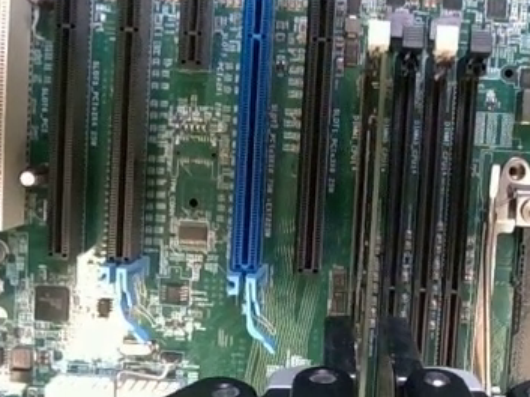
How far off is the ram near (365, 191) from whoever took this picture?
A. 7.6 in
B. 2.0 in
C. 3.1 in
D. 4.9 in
A
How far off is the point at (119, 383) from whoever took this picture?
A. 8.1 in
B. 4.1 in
A
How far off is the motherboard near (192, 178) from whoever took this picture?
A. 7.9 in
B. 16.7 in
A
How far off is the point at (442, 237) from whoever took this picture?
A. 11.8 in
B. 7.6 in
B
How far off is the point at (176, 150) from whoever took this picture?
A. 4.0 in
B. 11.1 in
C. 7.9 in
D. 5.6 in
C
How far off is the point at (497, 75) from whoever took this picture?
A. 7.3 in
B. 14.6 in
A
